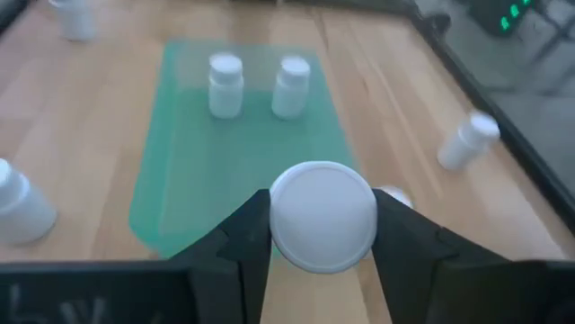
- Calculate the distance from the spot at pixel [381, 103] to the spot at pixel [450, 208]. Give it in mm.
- About 183 mm apart.
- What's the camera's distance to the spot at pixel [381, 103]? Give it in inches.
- I'd estimate 17.5 in.
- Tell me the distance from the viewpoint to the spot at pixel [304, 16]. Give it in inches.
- I'd estimate 22.8 in.
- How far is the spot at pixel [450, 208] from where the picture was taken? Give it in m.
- Looks like 0.340 m.
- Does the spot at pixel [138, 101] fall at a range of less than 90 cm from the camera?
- yes
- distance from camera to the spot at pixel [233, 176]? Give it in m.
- Roughly 0.312 m from the viewpoint.
